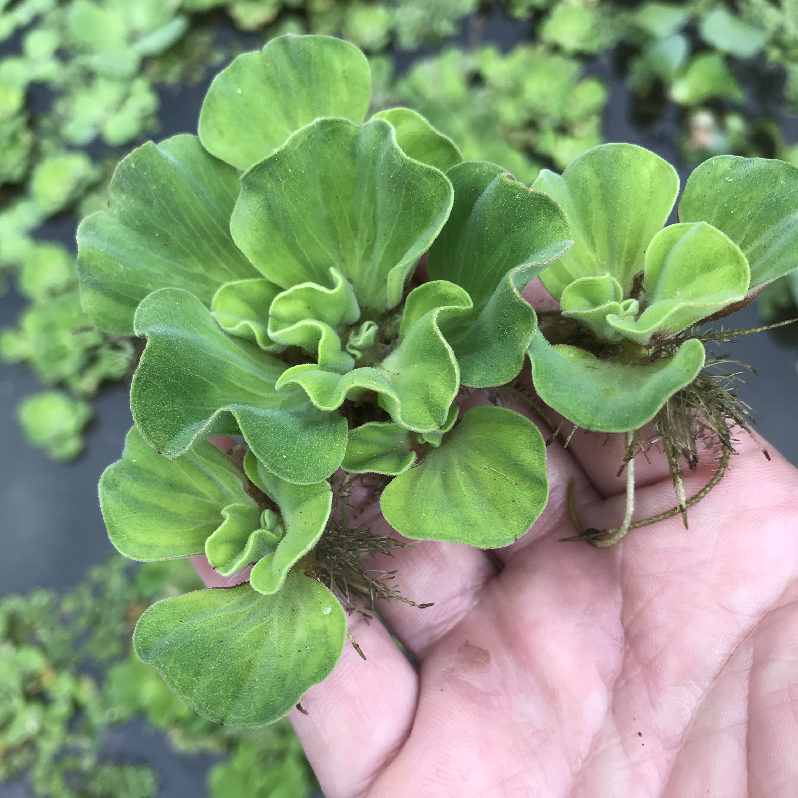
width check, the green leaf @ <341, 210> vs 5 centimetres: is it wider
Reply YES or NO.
NO.
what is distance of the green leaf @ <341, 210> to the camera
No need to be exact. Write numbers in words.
Fourteen centimetres.
